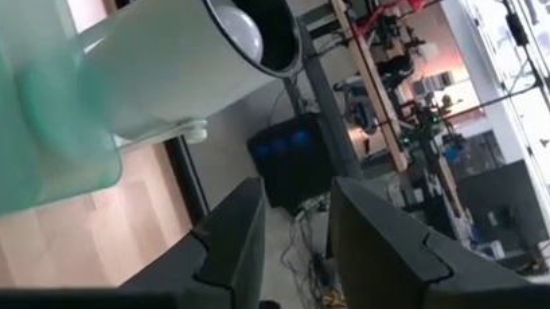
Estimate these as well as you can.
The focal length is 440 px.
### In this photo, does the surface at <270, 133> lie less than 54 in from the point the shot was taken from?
No

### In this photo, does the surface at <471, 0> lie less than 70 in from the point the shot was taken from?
No

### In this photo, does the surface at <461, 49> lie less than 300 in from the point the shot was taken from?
Yes

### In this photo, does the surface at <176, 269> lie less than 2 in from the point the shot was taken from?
No

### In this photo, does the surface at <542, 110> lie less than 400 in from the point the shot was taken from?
Yes

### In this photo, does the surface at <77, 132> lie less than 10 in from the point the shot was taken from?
No

